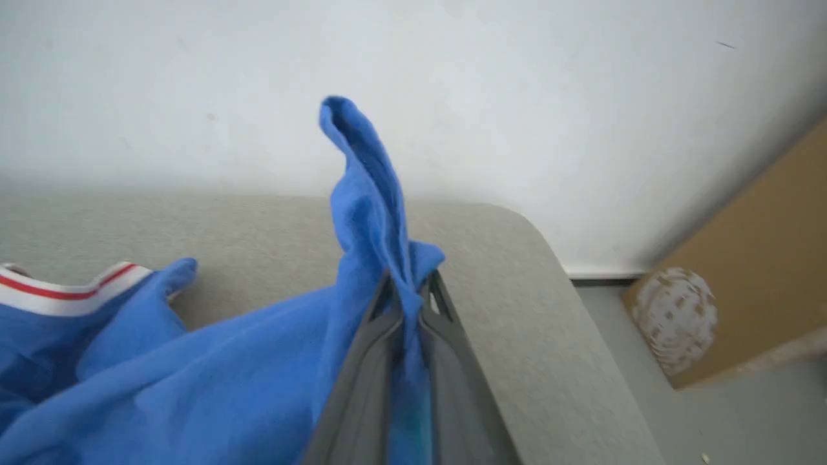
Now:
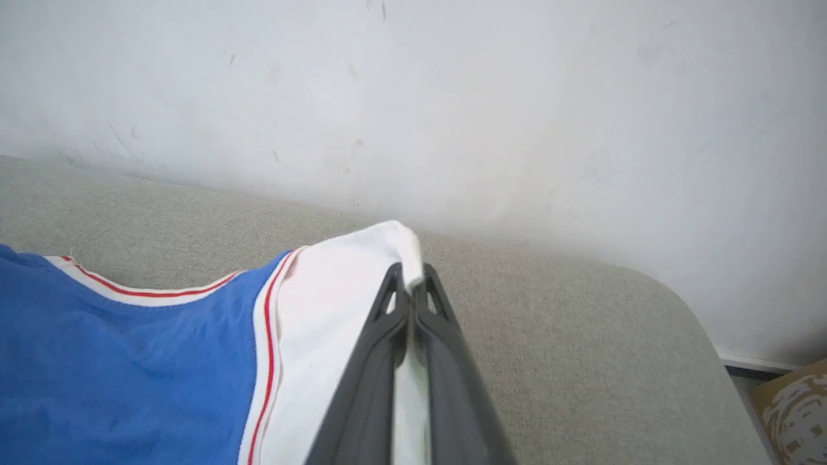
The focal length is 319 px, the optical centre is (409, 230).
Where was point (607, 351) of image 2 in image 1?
[453, 268]
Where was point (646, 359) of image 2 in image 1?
[487, 269]
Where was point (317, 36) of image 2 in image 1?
[134, 9]
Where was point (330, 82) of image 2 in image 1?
[161, 57]
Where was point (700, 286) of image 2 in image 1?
[555, 212]
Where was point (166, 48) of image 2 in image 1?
out of view
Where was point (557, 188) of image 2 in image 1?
[413, 140]
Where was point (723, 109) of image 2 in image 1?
[526, 50]
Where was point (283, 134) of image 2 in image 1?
[127, 117]
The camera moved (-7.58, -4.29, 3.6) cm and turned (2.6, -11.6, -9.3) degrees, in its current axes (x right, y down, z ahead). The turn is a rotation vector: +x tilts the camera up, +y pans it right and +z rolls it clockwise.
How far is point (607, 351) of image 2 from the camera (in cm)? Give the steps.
Same point in image 1: (453, 268)
Lens distortion: small
Without the rotation = (453, 268) rotated by (-2.6, 11.6, 9.3) degrees = (513, 297)
Parallax in x = 513 - 607 = -94 px
Pixels from centre = 513 - 409 = 104 px
Depth = (focal length * move right - pixels from centre * move ahead) / parallax = (319 * (-7.58) - 104 * 3.6) / (-94) = (-2418.02 - 374.4) / (-94) = -2792.42 / (-94) = 29.7 cm
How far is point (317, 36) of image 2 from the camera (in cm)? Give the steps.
Same point in image 1: (134, 9)
Lens distortion: too large to triangulate
Depth ~ 33.0 cm
